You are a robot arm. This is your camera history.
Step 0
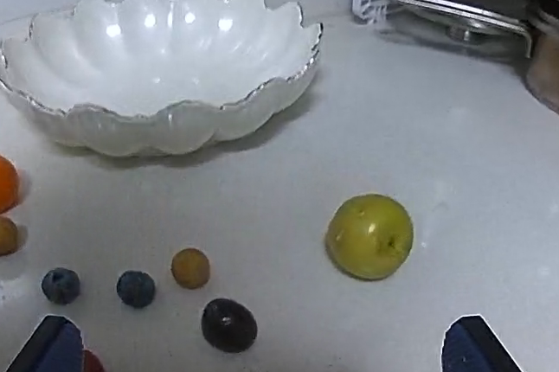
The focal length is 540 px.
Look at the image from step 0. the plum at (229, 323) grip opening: 2.8 cm
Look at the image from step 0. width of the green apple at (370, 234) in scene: 4.9 cm
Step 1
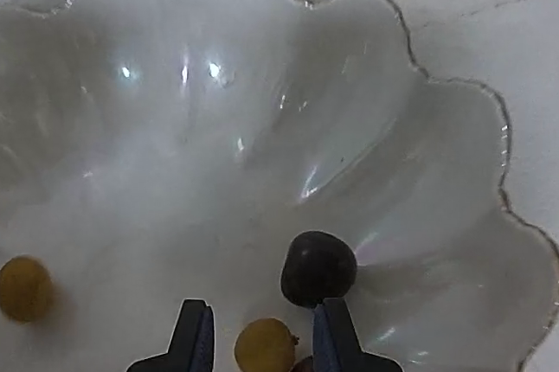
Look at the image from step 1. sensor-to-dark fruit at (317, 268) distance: 19.2 cm
